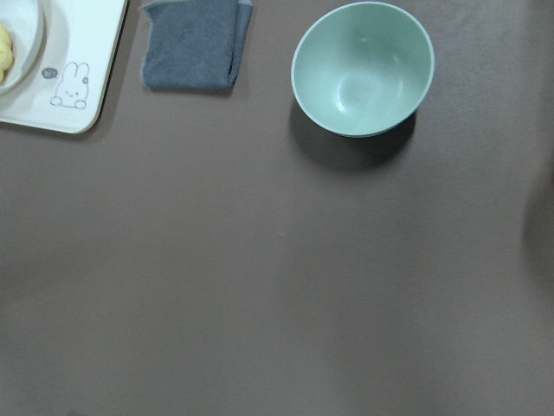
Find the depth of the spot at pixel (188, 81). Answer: 47.9 cm
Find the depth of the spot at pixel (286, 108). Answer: 45.0 cm
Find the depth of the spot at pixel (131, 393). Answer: 46.9 cm
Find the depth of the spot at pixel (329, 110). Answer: 41.3 cm
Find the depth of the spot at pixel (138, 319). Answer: 47.6 cm
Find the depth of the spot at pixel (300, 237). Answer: 43.1 cm
